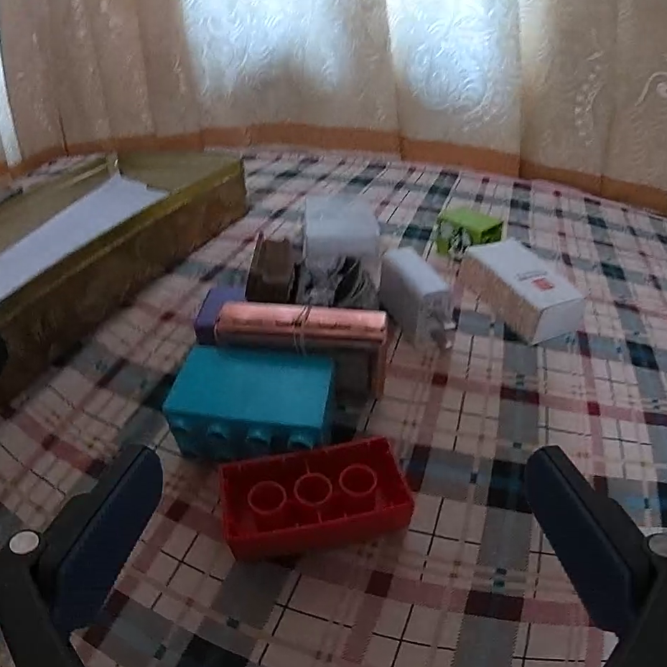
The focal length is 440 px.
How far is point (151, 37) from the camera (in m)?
0.475
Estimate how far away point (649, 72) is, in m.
0.336
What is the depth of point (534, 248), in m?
0.334
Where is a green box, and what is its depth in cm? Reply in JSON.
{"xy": [462, 227], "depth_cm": 29.4}
